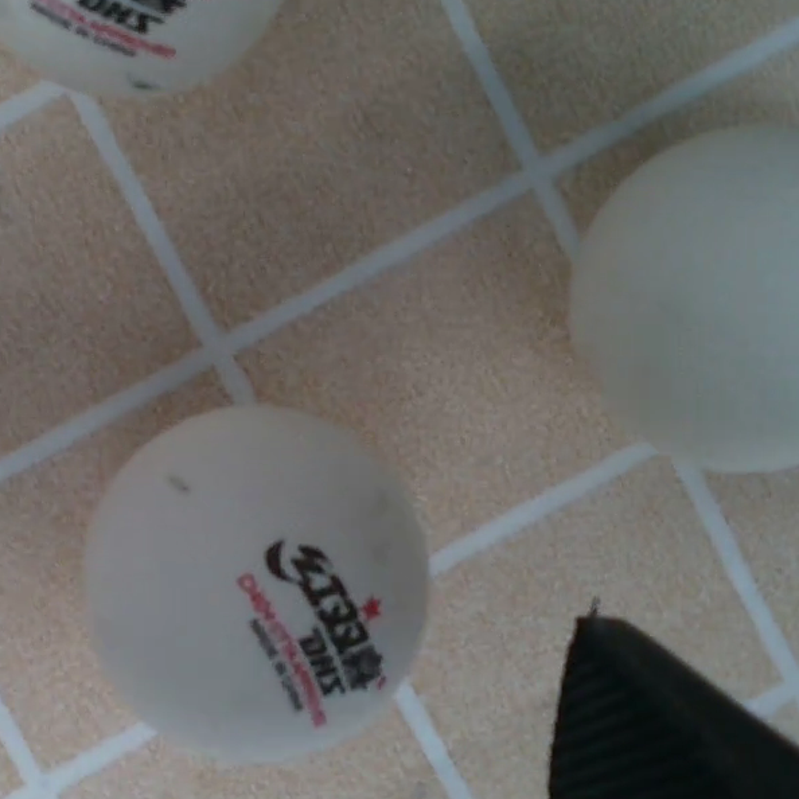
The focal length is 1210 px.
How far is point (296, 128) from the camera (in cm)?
15.9
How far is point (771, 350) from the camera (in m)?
0.128
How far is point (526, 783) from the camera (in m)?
0.166
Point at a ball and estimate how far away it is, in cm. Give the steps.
Position in the image: (760, 276)
Edges: (759, 125), (759, 471)
Size in pixels = 471 - 125 = 346 px
Physical size ≈ 3.9 cm
Distance from the camera = focal length × physical size / size in pixels = 1210 × 3.9 / 346 = 13.6 cm
